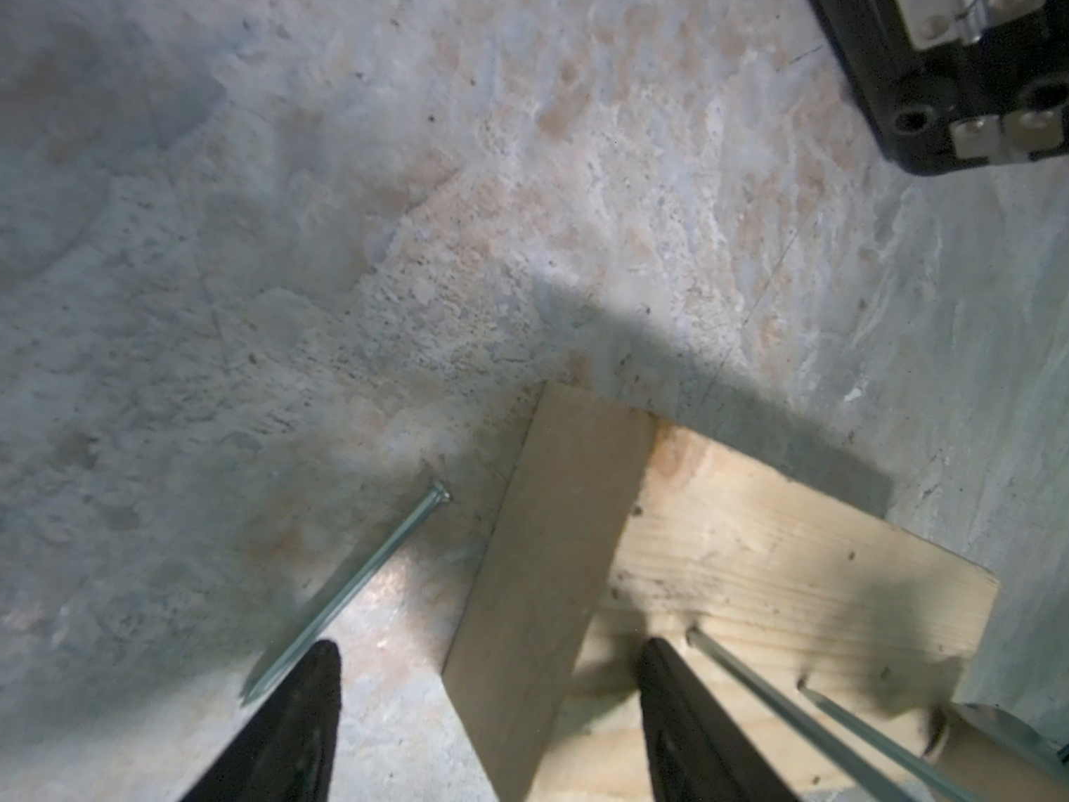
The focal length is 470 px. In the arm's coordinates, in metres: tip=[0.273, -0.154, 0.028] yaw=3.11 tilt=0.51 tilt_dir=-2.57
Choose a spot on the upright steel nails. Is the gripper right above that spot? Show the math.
Upright steel nails: at (761, 689)
Where the gripper would land: (448, 592)
Gap right in the image ≈ 0.041 m
Gap up in the image ≈ 0.001 m
Image right, in the arm's axes = (cos(yaw), sin(yaw)) = (cos(3.11), sin(3.11)) = (-1.000, 0.032)
Image up, in the arm's axes = (-sin(yaw), cos(yaw)) = (-0.032, -1.000)
Move = gap right * image right + gap up * image up = 0.041 * (-1.000, 0.032) + 0.001 * (-0.032, -1.000) = (-0.041, 0.000) m
Target = tip + move = (0.273, -0.154) + (-0.041, 0.000) = (0.232, -0.154) m
Length of the move = sqrt((-0.041)^2 + 0.000^2) = 0.041 m
Lined up (within 0.02 m)? 0.041 >= 0.02, so no
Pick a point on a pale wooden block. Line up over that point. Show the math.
Pale wooden block: at (769, 557)
Where the gripper would land: (448, 592)
Gap right in the image ≈ 0.062 m
Gap up in the image ≈ 0.014 m
Image right, in the arm's axes = (cos(yaw), sin(yaw)) = (cos(3.11), sin(3.11)) = (-1.000, 0.032)
Image up, in the arm's axes = (-sin(yaw), cos(yaw)) = (-0.032, -1.000)
Move = gap right * image right + gap up * image up = 0.062 * (-1.000, 0.032) + 0.014 * (-0.032, -1.000) = (-0.062, -0.012) m
Target = tip + move = (0.273, -0.154) + (-0.062, -0.012) = (0.211, -0.166) m
Length of the move = sqrt((-0.062)^2 + (-0.012)^2) = 0.063 m
Lined up already (within 0.02 m)? 0.063 >= 0.02, so no
